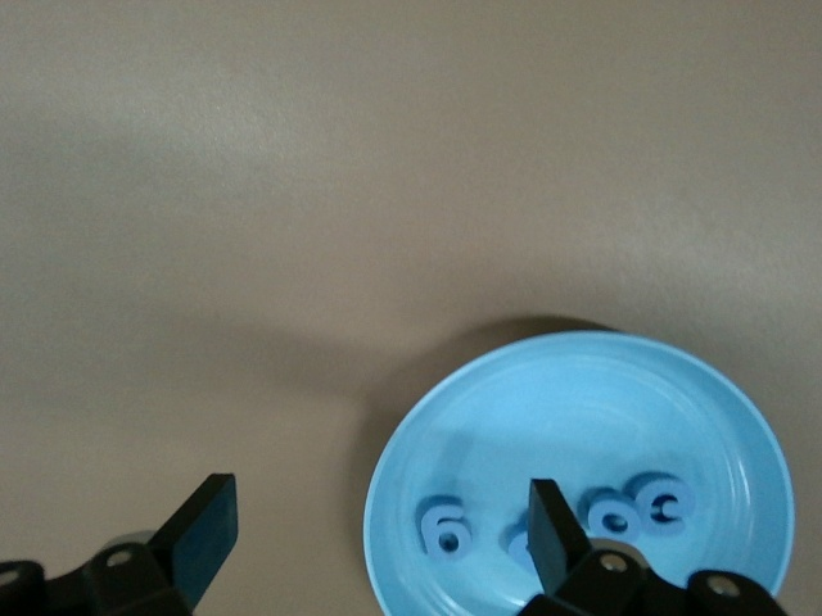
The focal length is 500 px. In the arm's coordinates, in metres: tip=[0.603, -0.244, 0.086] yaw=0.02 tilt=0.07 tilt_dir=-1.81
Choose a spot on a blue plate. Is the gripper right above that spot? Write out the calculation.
Blue plate: at (595, 411)
Spot straight below the gripper: (393, 437)
Gap right in the picture ≈ 0.096 m
Gap up in the picture ≈ 0.000 m
Picture right, in the arm's axes = (cos(yaw), sin(yaw)) = (cos(0.02), sin(0.02)) = (1.000, 0.020)
Picture up, in the arm's axes = (-sin(yaw), cos(yaw)) = (-0.020, 1.000)
Move = gap right · picture right + gap up · picture up = 0.096 · (1.000, 0.020) + 0.000 · (-0.020, 1.000) = (0.096, 0.002) m
Target = tip + move = (0.603, -0.244) + (0.096, 0.002) = (0.699, -0.242) m
Length of the move = √(0.096² + 0.002²) = 0.096 m
Lined up (within 0.02 m)? 0.096 ≥ 0.02, so no
